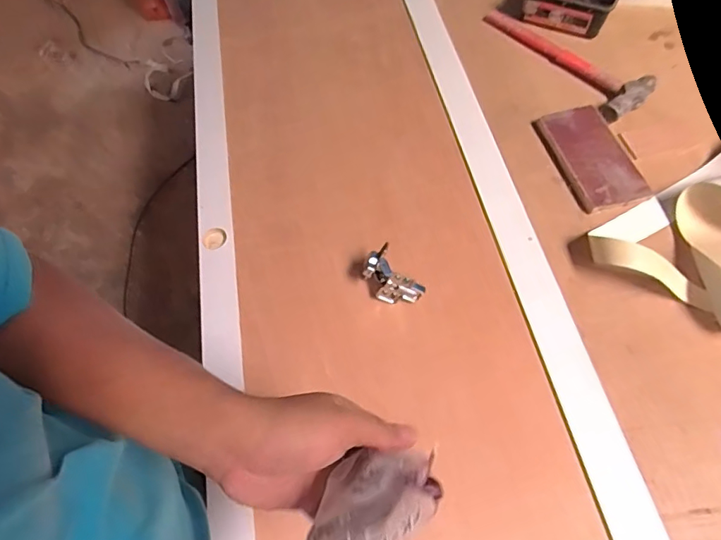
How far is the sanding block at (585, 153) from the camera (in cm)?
68.5
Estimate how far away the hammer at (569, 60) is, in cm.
77.7
